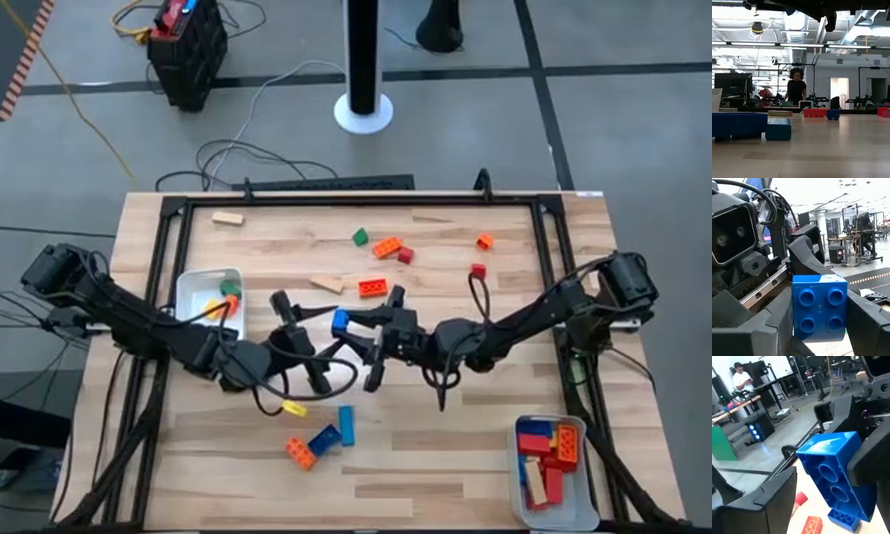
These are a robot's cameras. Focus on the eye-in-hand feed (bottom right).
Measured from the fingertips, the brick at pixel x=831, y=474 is 19 mm away.
